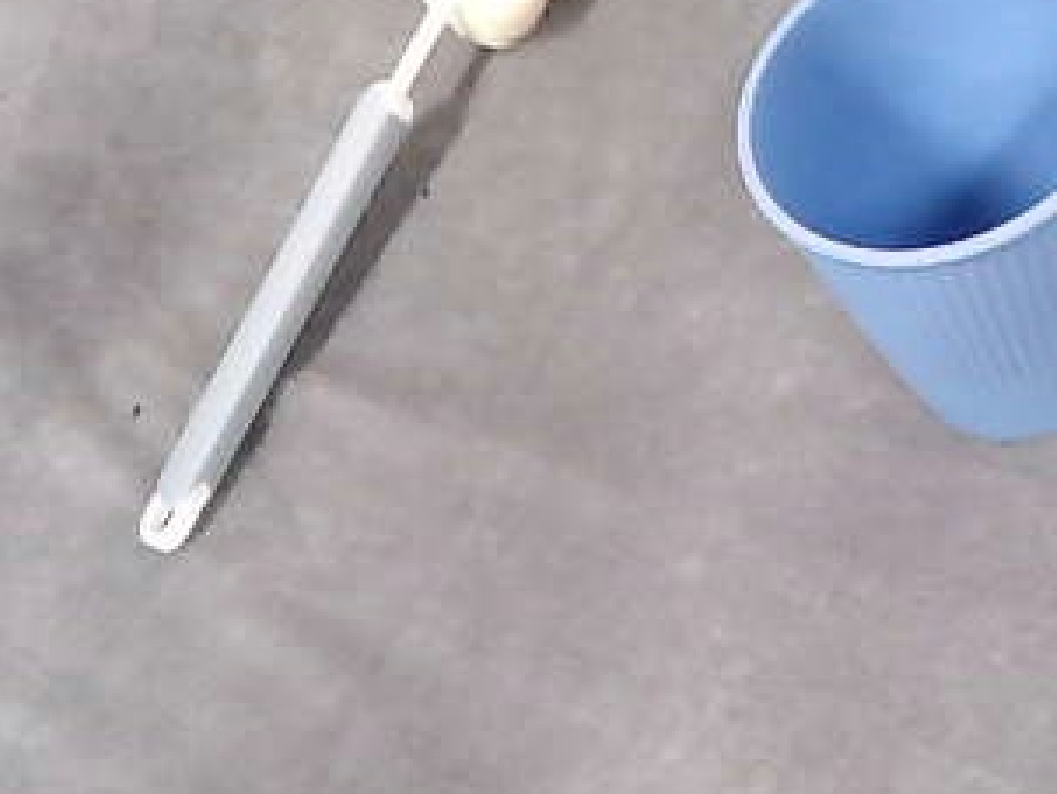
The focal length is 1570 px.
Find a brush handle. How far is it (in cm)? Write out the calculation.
Location: (225, 414)
Edges: (153, 548), (397, 87)
Size in pixels = √((397 − 153)² + (548 − 87)²) = 522 px
Real size ≈ 16.7 cm
Distance = focal length × real size ÷ size in pixels = 1570 × 16.7 ÷ 522 = 50.2 cm
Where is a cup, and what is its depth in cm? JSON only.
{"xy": [939, 110], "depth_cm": 36.8}
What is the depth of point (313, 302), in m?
0.508
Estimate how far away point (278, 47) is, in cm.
56.2
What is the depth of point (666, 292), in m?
0.461
